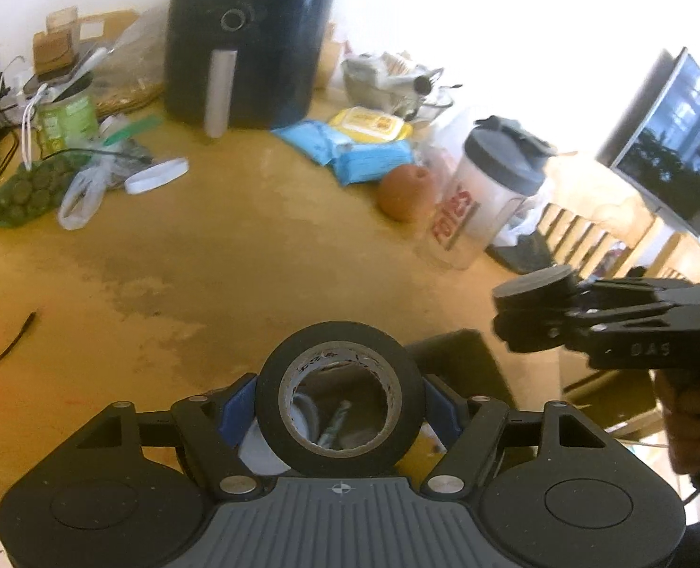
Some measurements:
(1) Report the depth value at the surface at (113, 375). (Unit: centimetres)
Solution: 24.9 cm.
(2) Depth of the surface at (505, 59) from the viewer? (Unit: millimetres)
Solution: 677 mm.
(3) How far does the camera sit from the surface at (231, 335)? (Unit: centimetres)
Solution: 30.6 cm.
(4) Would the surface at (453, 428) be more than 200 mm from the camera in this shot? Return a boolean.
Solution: False
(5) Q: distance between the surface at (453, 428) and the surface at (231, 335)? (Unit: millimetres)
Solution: 247 mm.
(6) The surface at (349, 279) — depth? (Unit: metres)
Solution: 0.383 m.
